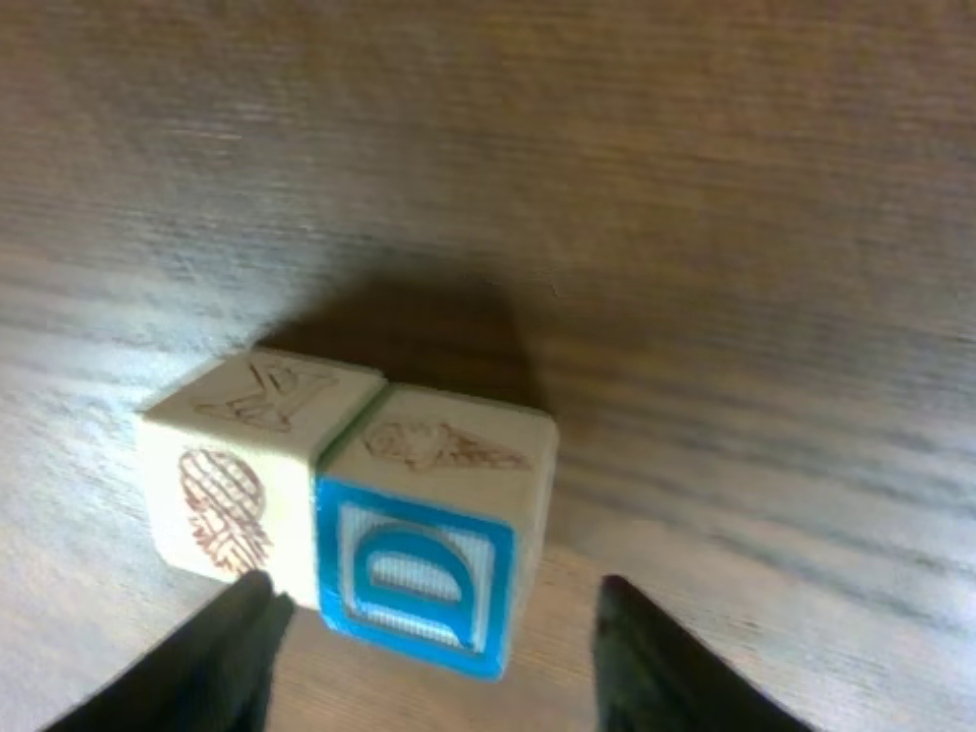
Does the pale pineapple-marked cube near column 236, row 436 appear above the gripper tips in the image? Yes.
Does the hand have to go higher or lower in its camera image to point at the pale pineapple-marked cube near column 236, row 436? Up.
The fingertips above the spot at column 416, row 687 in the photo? Yes.
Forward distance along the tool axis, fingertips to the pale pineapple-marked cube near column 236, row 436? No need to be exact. About 1 cm.
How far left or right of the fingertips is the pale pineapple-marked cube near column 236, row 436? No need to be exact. Estimate: 3 cm left.
